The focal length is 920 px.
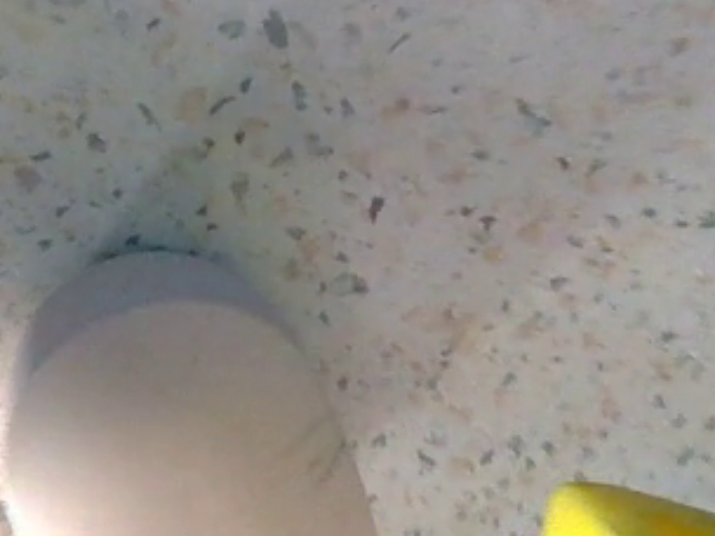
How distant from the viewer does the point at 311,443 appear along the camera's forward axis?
11.5 cm

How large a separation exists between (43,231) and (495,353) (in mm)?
72

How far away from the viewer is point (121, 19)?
111mm

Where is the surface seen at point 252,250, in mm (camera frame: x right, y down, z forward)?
(-15, -3, 128)

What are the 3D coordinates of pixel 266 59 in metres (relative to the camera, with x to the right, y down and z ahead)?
(-0.012, -0.028, 0.120)

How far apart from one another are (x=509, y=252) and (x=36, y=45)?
75mm

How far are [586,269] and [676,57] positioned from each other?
0.111 feet

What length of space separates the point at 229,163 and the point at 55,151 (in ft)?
0.077

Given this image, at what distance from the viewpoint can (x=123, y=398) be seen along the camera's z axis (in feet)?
0.339

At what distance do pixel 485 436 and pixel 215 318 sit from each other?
6.0cm

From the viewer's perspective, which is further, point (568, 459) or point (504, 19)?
point (568, 459)

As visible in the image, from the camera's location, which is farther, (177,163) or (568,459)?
(568,459)

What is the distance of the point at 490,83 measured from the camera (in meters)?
0.132

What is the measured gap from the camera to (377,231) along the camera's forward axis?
13.4 centimetres

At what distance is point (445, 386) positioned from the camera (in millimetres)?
147

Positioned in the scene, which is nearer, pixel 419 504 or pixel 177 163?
pixel 177 163

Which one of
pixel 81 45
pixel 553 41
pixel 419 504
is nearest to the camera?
pixel 81 45

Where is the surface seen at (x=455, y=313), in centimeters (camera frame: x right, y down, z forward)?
(1.4, 0.7, 14.3)

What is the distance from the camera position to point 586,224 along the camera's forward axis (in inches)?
5.74

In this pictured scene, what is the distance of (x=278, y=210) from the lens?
128mm

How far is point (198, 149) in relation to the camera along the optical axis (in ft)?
0.396

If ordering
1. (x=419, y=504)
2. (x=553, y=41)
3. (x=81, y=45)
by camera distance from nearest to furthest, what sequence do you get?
(x=81, y=45) < (x=553, y=41) < (x=419, y=504)

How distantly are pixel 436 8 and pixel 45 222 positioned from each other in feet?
0.197
